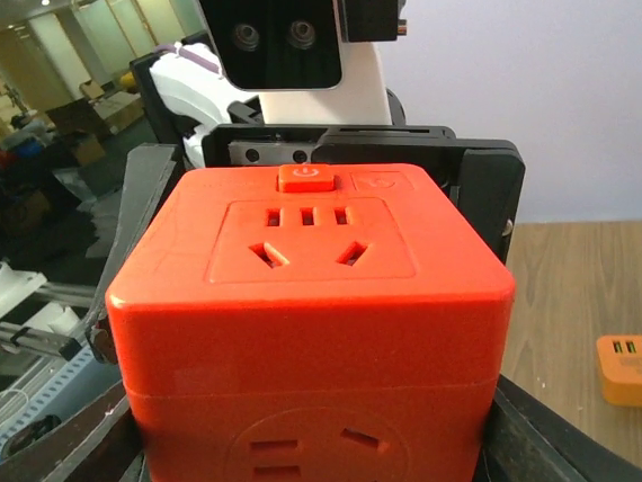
Checking: how far is pixel (243, 400) from my camera right now? Answer: 7.3 centimetres.
What depth would a depth sensor at the camera report for pixel (411, 141)? Answer: 15.2 centimetres.
Who's farther from the camera here, pixel (353, 160) or pixel (435, 34)? Answer: Pixel (435, 34).
